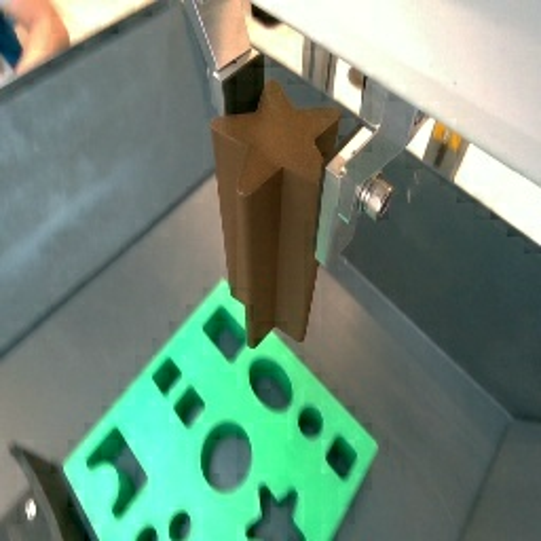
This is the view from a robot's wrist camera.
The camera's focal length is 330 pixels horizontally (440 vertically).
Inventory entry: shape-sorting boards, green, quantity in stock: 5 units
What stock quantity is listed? The listed stock quantity is 5 units.
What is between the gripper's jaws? A brown star-shaped block is between the gripper's metal jaws.
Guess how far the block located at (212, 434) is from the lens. About 13.9in
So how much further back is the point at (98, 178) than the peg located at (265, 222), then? About 13.2in
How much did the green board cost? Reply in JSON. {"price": null, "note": "The photo does not show what the green board cost."}
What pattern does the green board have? The green board has cut-out holes in various shapes, including circles and squares.
